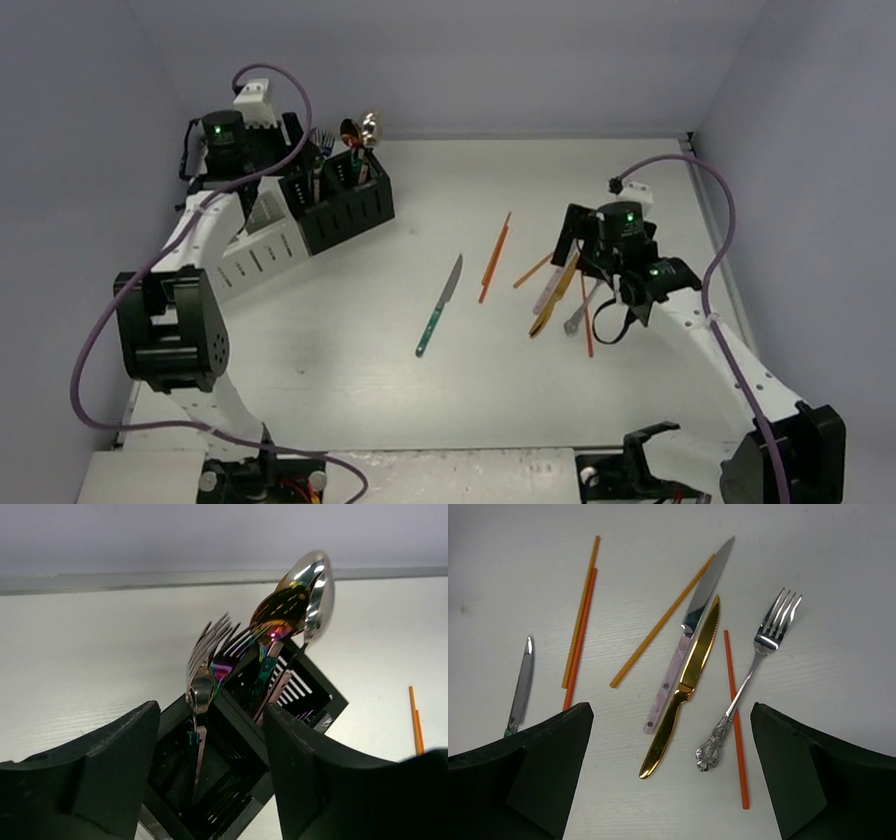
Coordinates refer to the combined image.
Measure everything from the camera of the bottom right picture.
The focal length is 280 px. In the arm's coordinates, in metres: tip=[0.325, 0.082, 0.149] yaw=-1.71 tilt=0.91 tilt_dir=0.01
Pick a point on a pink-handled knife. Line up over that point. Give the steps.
Pink-handled knife: pixel (693, 624)
Going straight down, the gripper lands at: (699, 694)
Offset right in the picture ≈ -0.005 m
Offset up in the picture ≈ 0.076 m
Picture right, in the arm's axes = (cos(yaw), sin(yaw)) = (cos(-1.71), sin(-1.71)) = (-0.139, -0.990)
Picture up, in the arm's axes = (-sin(yaw), cos(yaw)) = (0.990, -0.139)
Move = offset right * picture right + offset up * picture up = -0.005 * (-0.139, -0.990) + 0.076 * (0.990, -0.139) = (0.076, -0.006) m
Goal = tip + move = (0.325, 0.082) + (0.076, -0.006) = (0.401, 0.076) m
Distance to move = sqrt(0.076^2 + (-0.006)^2) = 0.076 m
Lined up before moving (within 0.02 m)? 0.076 >= 0.02, so no
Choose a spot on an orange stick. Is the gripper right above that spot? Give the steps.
Orange stick: pixel (736, 717)
Going straight down, the gripper lands at: (699, 694)
Offset right in the picture ≈ 0.039 m
Offset up in the picture ≈ -0.024 m
Picture right, in the arm's axes = (cos(yaw), sin(yaw)) = (cos(-1.71), sin(-1.71)) = (-0.139, -0.990)
Picture up, in the arm's axes = (-sin(yaw), cos(yaw)) = (0.990, -0.139)
Move = offset right * picture right + offset up * picture up = 0.039 * (-0.139, -0.990) + (-0.024) * (0.990, -0.139) = (-0.029, -0.035) m
Goal = tip + move = (0.325, 0.082) + (-0.029, -0.035) = (0.296, 0.047) m
Distance to move = sqrt((-0.029)^2 + (-0.035)^2) = 0.045 m
Lined up (within 0.02 m)? 0.045 >= 0.02, so no
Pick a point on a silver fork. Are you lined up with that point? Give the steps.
Silver fork: pixel (756, 657)
Going straight down, the gripper lands at: (699, 694)
Offset right in the picture ≈ 0.060 m
Offset up in the picture ≈ 0.039 m
Picture right, in the arm's axes = (cos(yaw), sin(yaw)) = (cos(-1.71), sin(-1.71)) = (-0.139, -0.990)
Picture up, in the arm's axes = (-sin(yaw), cos(yaw)) = (0.990, -0.139)
Move = offset right * picture right + offset up * picture up = 0.060 * (-0.139, -0.990) + 0.039 * (0.990, -0.139) = (0.030, -0.065) m
Goal = tip + move = (0.325, 0.082) + (0.030, -0.065) = (0.355, 0.017) m
Distance to move = sqrt(0.030^2 + (-0.065)^2) = 0.072 m
Lined up (within 0.02 m)? 0.072 >= 0.02, so no
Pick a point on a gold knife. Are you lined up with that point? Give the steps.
Gold knife: pixel (686, 679)
Going straight down, the gripper lands at: (699, 694)
Offset right in the picture ≈ -0.012 m
Offset up in the picture ≈ 0.016 m
Picture right, in the arm's axes = (cos(yaw), sin(yaw)) = (cos(-1.71), sin(-1.71)) = (-0.139, -0.990)
Picture up, in the arm's axes = (-sin(yaw), cos(yaw)) = (0.990, -0.139)
Move = offset right * picture right + offset up * picture up = -0.012 * (-0.139, -0.990) + 0.016 * (0.990, -0.139) = (0.018, 0.010) m
Goal = tip + move = (0.325, 0.082) + (0.018, 0.010) = (0.343, 0.092) m
Distance to move = sqrt(0.018^2 + 0.010^2) = 0.021 m
Lined up (within 0.02 m)? 0.021 >= 0.02, so no
